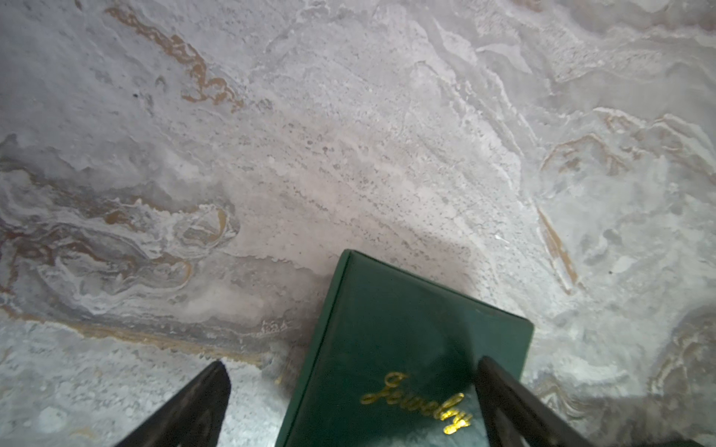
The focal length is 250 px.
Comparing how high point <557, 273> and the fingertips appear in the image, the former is higher.
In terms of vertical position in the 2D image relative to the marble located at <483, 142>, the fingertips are further down.
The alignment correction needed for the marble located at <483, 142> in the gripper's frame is 7.5 cm right and 6.5 cm up.
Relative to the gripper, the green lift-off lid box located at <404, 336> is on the right.
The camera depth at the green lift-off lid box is 9.2 cm.
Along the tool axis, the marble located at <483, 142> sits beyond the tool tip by 8.6 cm.
